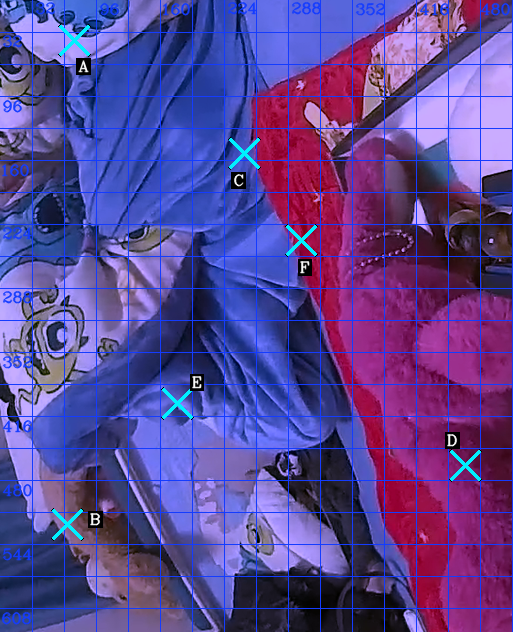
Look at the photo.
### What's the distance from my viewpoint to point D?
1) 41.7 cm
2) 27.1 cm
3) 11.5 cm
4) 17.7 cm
4

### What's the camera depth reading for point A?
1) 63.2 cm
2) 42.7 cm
1

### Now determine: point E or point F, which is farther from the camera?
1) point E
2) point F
1

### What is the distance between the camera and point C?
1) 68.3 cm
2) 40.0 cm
1

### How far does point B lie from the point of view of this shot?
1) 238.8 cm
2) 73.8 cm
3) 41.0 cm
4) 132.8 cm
4

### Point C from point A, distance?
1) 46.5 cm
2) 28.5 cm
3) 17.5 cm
2

